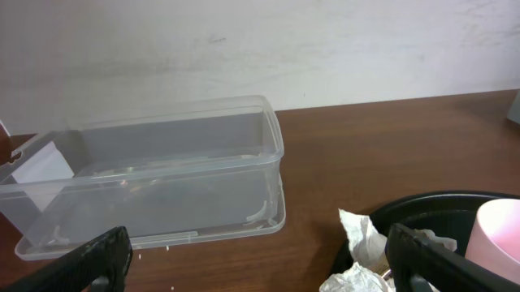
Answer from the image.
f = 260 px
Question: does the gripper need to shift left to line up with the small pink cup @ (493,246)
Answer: No.

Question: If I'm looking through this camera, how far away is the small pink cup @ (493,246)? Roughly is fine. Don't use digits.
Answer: Seven inches.

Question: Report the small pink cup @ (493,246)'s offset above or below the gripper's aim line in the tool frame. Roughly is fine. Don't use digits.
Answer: Three inches down.

